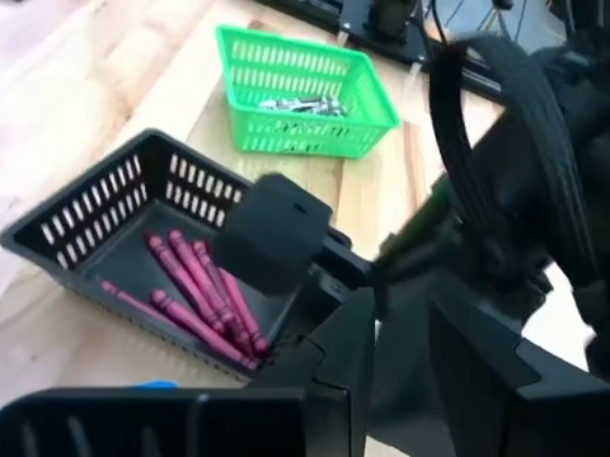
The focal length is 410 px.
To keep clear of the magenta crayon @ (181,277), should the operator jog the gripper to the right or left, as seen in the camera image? right
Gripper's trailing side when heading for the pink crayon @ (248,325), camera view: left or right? right
